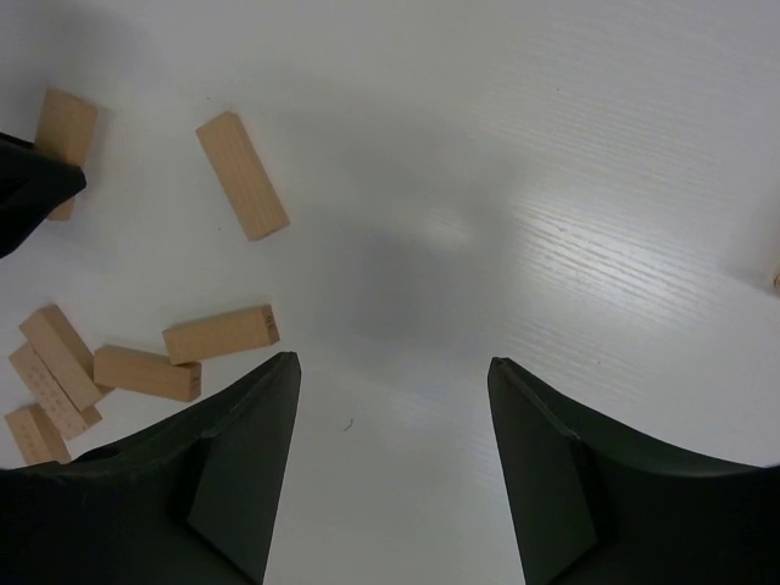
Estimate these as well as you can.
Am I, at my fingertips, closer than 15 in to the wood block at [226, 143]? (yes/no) yes
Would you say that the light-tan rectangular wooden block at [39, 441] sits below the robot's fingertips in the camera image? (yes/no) yes
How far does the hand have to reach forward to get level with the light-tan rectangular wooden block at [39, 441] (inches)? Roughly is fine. 3 in
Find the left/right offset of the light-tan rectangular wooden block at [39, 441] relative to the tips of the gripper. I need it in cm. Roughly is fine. left 26 cm
